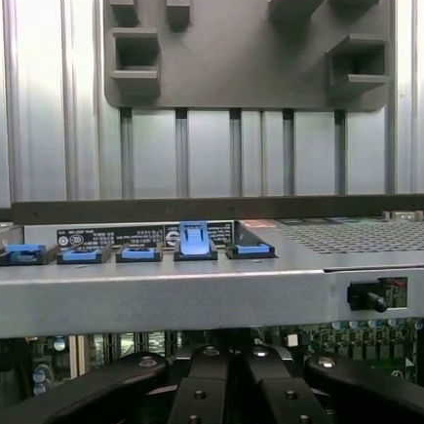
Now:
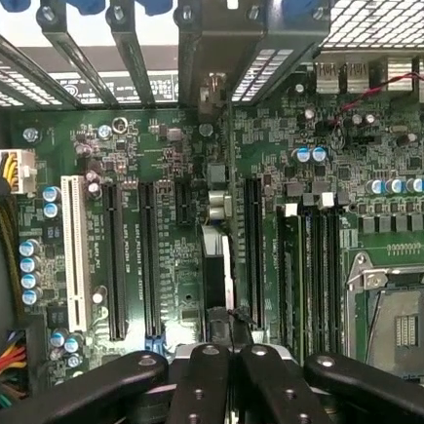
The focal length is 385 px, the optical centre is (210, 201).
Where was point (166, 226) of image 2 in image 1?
hidden
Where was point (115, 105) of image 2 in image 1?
hidden
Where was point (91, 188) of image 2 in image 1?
hidden
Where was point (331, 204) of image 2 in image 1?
[296, 344]
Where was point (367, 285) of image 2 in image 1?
hidden
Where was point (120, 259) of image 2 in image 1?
hidden
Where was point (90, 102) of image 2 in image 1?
hidden
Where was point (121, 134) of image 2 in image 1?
hidden
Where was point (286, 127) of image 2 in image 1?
hidden
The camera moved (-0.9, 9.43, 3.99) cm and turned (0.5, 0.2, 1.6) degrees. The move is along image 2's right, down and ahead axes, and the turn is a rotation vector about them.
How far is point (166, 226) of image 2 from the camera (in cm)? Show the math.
In image 1: hidden, so can't triangulate
Estimated depth: about 22.6 cm
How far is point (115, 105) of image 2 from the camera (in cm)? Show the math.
In image 1: hidden, so can't triangulate
Estimated depth: about 21.7 cm
